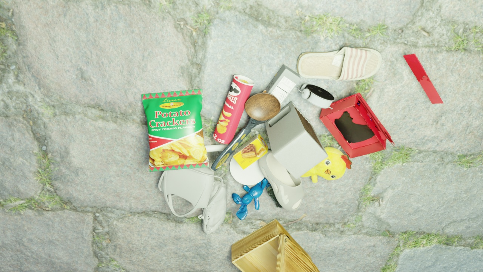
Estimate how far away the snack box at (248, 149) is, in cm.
117.5
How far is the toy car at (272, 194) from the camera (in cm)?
129.5
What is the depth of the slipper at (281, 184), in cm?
122.4
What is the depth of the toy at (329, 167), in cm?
122.1
